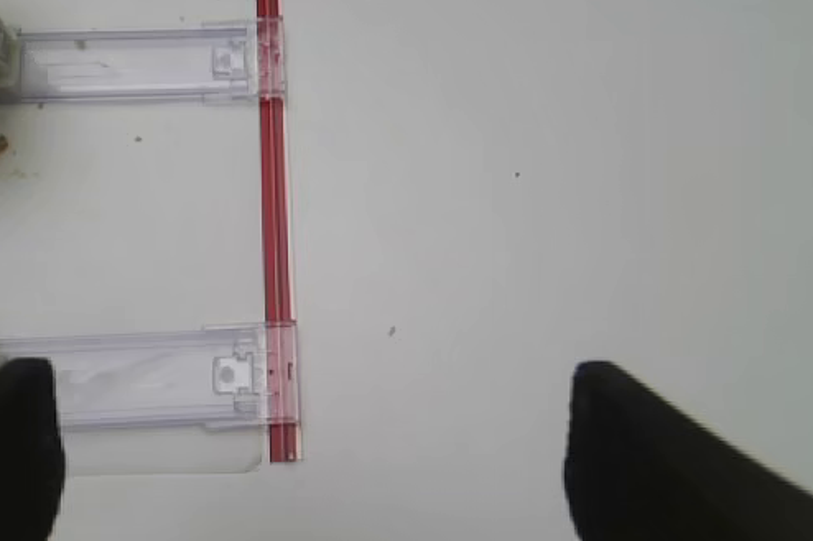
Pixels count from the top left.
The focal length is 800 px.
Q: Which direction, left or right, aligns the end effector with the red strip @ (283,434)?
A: left
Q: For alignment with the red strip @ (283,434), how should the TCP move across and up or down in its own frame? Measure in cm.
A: 1.1cm to the left, 11.7cm down
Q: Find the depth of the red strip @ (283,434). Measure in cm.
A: approx. 30.0cm
